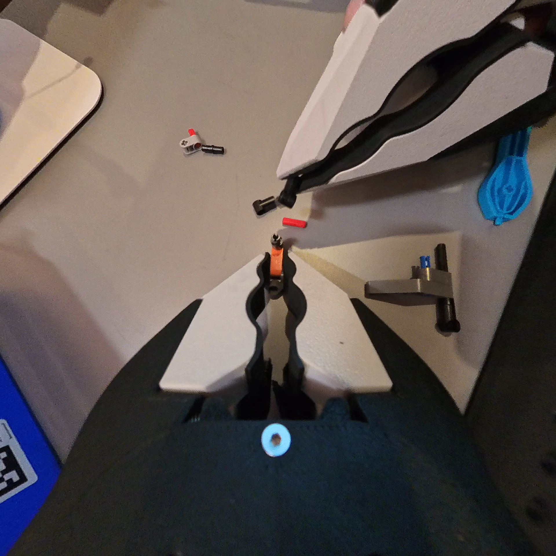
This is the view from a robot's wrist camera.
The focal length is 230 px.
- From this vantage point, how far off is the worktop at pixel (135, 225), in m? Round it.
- approx. 0.17 m
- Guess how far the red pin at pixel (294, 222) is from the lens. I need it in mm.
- approx. 158 mm
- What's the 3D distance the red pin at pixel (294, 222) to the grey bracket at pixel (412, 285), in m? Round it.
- approx. 0.08 m
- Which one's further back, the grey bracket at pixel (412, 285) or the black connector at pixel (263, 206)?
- the black connector
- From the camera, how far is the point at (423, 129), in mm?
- approx. 95 mm
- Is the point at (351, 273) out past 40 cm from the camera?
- no
